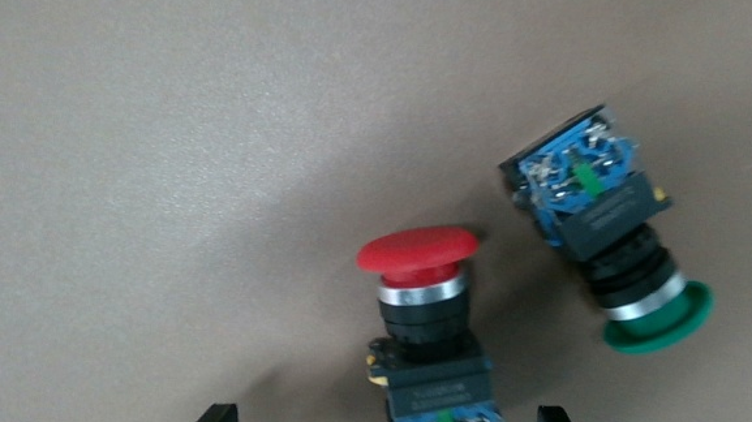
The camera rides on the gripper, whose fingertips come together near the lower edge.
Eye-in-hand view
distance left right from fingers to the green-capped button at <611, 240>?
0.068 meters to the right
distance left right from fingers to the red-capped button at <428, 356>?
0.013 meters to the right
